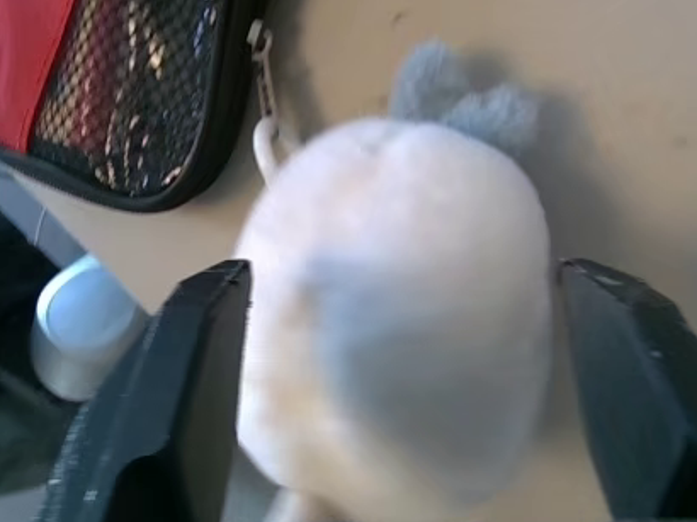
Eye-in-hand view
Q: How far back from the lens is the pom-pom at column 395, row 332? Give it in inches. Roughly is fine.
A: ~5 inches
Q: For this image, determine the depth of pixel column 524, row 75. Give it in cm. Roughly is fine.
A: ~16 centimetres
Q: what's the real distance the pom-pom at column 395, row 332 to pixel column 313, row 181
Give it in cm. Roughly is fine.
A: ~4 centimetres
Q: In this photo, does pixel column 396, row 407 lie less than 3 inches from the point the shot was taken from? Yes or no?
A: no
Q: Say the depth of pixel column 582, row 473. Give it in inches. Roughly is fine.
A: ~6 inches
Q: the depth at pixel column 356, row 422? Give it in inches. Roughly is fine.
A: ~5 inches
